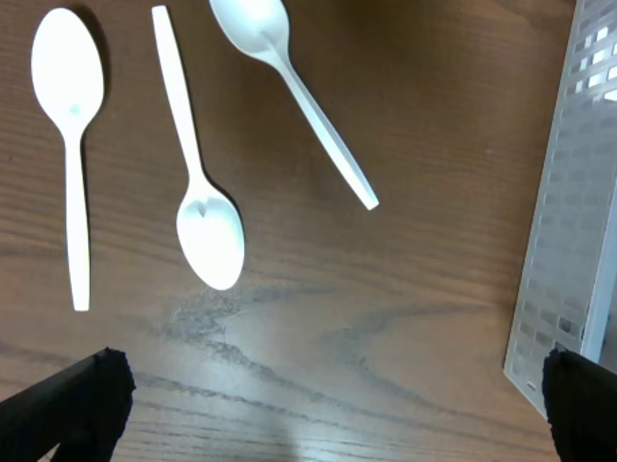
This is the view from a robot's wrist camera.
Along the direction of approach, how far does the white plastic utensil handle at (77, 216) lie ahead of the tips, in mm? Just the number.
158
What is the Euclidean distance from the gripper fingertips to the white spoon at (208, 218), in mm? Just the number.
184
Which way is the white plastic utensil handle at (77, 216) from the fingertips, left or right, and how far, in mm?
148 left
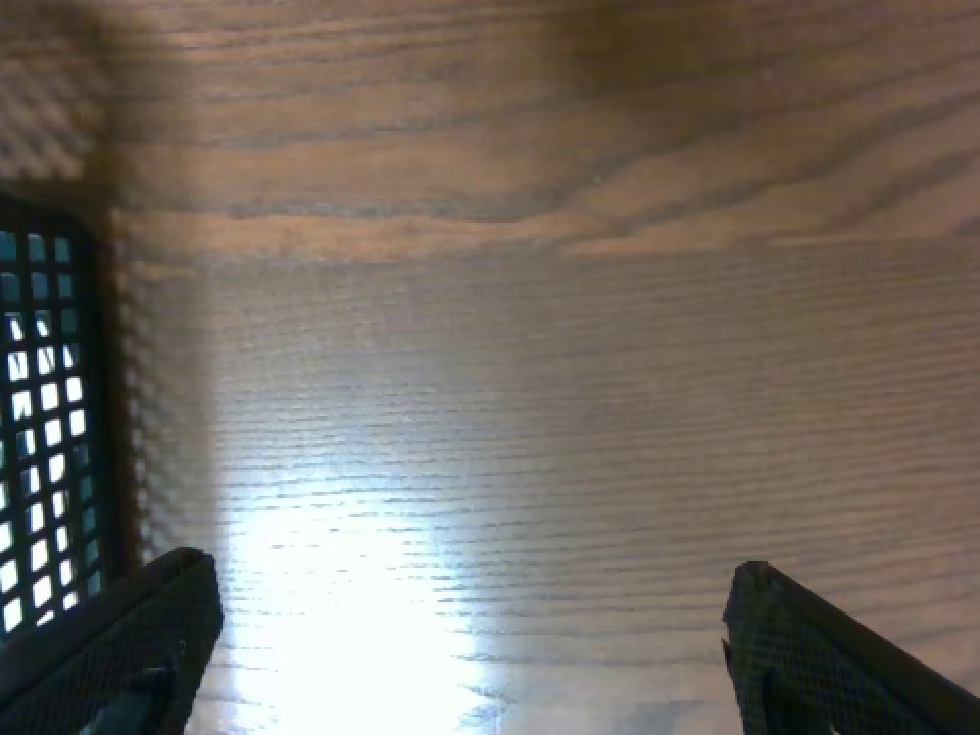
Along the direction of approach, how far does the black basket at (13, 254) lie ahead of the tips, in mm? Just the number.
121
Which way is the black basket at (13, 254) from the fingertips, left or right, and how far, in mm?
137 left
